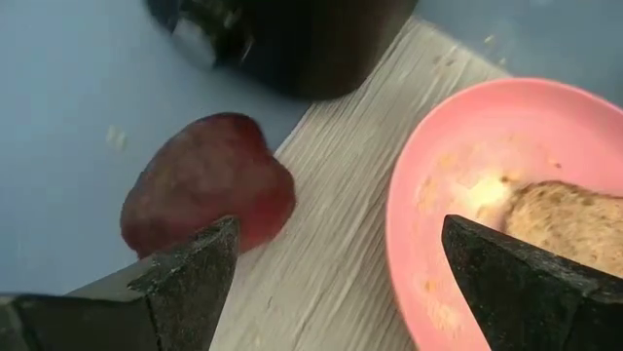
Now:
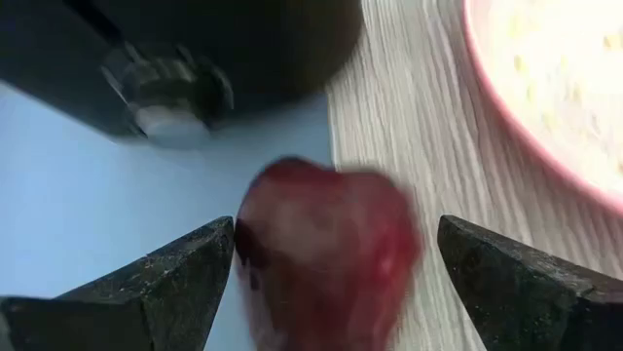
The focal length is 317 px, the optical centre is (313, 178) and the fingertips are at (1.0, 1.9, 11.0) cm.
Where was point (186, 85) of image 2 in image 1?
[221, 27]
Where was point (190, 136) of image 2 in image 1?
[199, 59]
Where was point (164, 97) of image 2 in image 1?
[205, 24]
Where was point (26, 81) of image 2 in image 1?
out of view
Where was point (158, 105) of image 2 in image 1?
[198, 26]
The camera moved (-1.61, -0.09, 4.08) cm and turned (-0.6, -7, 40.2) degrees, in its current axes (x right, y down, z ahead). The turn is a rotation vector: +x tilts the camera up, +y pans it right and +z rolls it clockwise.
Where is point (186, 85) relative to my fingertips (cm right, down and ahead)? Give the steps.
Match in image 1: (221, 27)
Lens distortion: small
Corrected for the turn = (221, 27) rotated by (0.6, 7, -40.2) degrees = (186, 109)
Disparity in y = 109 - 85 = 24 px
Pixels from centre = 109 - 178 = -69 px
Depth = (focal length * move down - pixels from centre * move ahead) / disparity = (317 * (-0.09) - (-69) * 4.08) / 24 = (-28.53 - (-281.52)) / 24 = 252.99 / 24 = 10.5 cm
Right of the camera = (x - centre x) * depth / focal length = (186 - 313) * 10.5 / 317 = -4.2 cm
Down from the camera = (y - centre y) * depth / focal length = (85 - 178) * 10.5 / 317 = -3.1 cm
Offset = (right, down, depth) - fingertips = (-4.2, -3.1, 10.5) - (1.0, 1.9, 11.0) = (-5.2, -5.0, -0.5) cm
Between the fingers? no
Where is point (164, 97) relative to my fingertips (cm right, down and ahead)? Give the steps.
Match in image 1: (205, 24)
Lens distortion: small
Corrected for the turn = (205, 24) rotated by (0.6, 7, -40.2) degrees = (173, 117)
Disparity in y = 117 - 97 = 20 px
Pixels from centre = 117 - 178 = -61 px
Depth = (focal length * move down - pixels from centre * move ahead) / disparity = (317 * (-0.09) - (-61) * 4.08) / 20 = (-28.53 - (-248.88)) / 20 = 220.35 / 20 = 11.0 cm
Right of the camera = (x - centre x) * depth / focal length = (164 - 313) * 11.0 / 317 = -5.2 cm
Down from the camera = (y - centre y) * depth / focal length = (97 - 178) * 11.0 / 317 = -2.8 cm
Offset = (right, down, depth) - fingertips = (-5.2, -2.8, 11.0) - (1.0, 1.9, 11.0) = (-6.2, -4.7, 0.0) cm
Between the fingers? no
